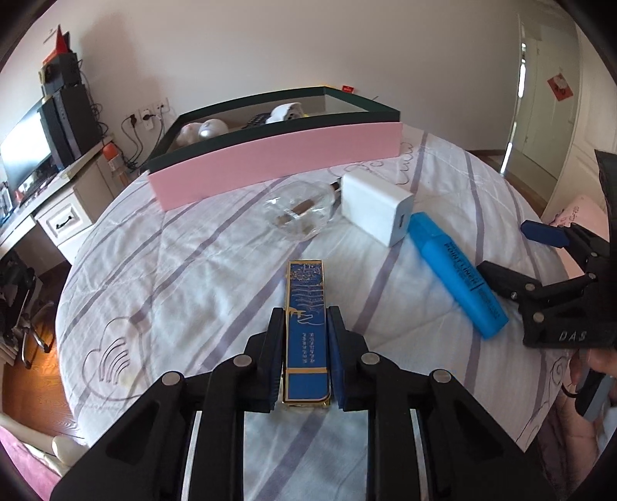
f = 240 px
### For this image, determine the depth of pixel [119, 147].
36.7 inches

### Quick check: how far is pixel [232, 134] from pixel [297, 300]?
6.6 inches

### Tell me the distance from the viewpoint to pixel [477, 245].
5.9 inches

